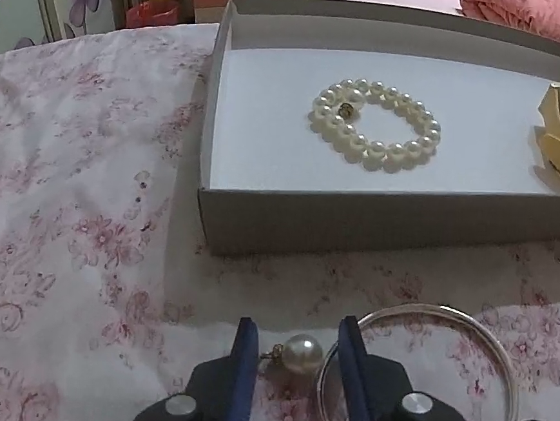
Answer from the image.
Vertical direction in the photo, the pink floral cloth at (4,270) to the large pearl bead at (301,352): down.
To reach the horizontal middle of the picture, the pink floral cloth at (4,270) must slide right.
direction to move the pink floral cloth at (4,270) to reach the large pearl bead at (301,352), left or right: right
